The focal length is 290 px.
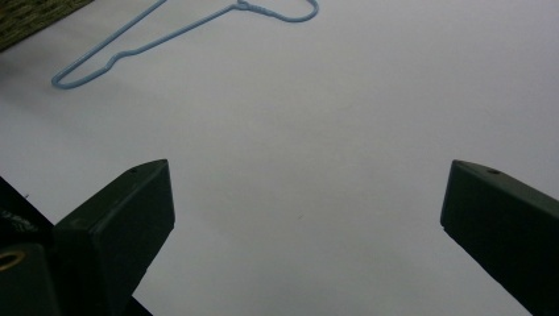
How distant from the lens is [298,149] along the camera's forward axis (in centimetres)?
22.9

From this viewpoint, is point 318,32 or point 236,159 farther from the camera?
point 318,32

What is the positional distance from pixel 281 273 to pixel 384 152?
118 millimetres

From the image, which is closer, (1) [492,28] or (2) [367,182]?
(2) [367,182]

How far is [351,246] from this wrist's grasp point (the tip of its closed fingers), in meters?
0.095

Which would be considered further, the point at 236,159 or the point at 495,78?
the point at 495,78

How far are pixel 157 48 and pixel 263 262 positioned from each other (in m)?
0.265

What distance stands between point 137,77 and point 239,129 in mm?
135

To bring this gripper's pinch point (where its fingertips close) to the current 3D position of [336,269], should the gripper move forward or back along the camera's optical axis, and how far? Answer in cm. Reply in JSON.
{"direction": "forward", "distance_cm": 6.5}

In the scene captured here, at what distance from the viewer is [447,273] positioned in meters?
0.170

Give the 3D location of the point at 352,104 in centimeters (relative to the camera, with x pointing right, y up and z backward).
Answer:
(6.4, 4.6, -24.9)

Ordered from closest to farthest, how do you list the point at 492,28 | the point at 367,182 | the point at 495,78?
the point at 367,182, the point at 495,78, the point at 492,28

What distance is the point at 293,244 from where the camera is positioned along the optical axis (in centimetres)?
18.8

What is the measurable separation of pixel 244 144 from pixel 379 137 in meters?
0.108

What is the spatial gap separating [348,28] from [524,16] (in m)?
0.182

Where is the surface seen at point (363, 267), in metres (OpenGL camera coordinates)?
(0.052, -0.068, -0.176)

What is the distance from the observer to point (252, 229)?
196 millimetres

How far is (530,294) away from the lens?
0.067 m

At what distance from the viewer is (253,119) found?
0.250 metres

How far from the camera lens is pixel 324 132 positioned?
0.773ft

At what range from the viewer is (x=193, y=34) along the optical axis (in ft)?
1.074

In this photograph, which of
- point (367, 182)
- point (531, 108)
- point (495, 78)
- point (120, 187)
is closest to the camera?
point (120, 187)

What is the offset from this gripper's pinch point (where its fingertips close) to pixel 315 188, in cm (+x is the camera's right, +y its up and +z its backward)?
(1.8, -1.6, -9.6)

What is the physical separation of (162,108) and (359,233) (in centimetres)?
20.3

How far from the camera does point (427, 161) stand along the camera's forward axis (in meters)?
0.213

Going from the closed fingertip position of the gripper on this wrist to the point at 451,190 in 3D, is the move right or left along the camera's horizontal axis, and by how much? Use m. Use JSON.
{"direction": "right", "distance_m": 0.045}

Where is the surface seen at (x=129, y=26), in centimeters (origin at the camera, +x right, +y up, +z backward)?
(-18.2, 15.9, -34.6)
